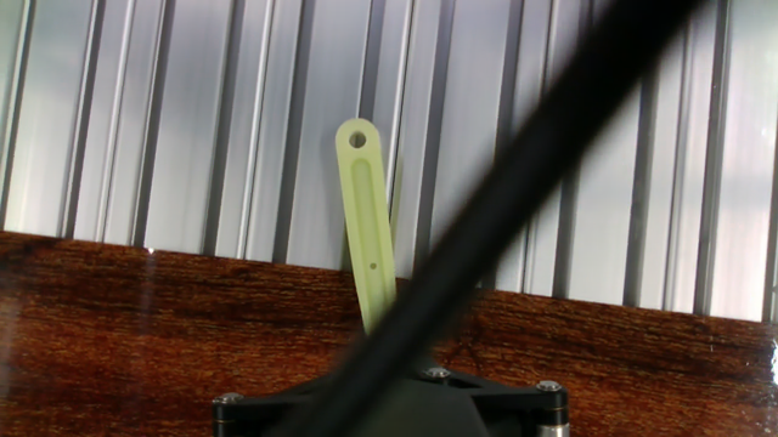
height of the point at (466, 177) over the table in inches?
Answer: 0.0 inches
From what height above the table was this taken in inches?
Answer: 12.2 inches
